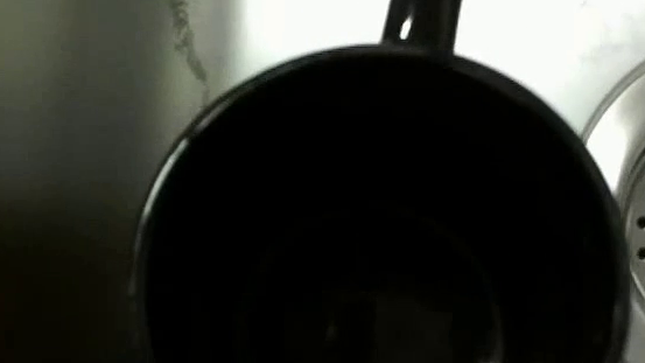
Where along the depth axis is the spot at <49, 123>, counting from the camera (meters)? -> 0.221
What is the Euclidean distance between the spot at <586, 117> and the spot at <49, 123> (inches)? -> 6.4
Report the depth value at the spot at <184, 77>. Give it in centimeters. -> 28.1
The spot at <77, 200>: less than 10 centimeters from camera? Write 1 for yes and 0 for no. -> 0
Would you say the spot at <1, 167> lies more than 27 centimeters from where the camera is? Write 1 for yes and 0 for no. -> 0
